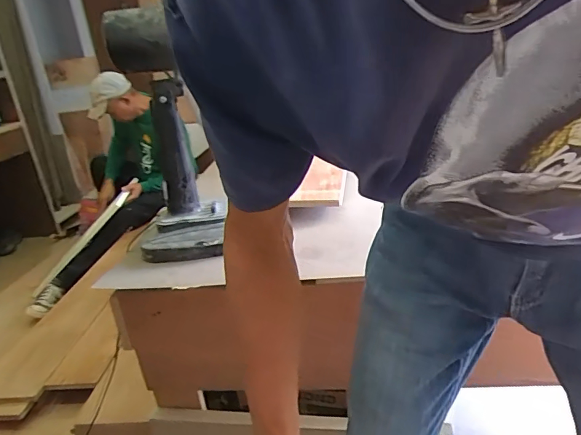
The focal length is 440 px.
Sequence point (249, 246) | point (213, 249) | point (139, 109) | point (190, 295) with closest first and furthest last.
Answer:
1. point (249, 246)
2. point (190, 295)
3. point (213, 249)
4. point (139, 109)

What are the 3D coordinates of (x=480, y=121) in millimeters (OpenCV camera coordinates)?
(95, -48, 220)

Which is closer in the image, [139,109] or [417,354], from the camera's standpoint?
[417,354]

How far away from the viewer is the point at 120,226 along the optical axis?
2.067 meters

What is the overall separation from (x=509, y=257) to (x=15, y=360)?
1.383 m

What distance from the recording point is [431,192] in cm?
25.9

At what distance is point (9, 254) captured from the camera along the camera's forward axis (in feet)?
7.297

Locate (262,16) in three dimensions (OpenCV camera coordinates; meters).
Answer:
(-0.015, -0.109, 0.235)

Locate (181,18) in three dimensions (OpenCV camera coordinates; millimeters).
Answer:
(-68, -125, 271)

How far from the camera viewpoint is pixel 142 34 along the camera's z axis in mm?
801

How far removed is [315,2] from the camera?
212mm

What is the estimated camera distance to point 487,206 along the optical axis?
277 millimetres

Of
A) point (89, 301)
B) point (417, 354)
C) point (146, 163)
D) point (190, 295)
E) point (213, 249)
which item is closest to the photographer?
point (417, 354)

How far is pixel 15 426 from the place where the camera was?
1.032 metres

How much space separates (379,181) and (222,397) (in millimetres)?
1193

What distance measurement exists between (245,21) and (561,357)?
0.484 metres

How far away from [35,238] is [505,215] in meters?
2.774

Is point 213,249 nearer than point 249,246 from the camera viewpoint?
No

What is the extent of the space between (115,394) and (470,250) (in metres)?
0.809

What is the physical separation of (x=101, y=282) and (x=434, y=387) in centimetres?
58.3

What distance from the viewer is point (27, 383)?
1.183 meters

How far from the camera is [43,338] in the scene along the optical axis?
1369mm

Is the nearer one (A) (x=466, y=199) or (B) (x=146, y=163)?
(A) (x=466, y=199)
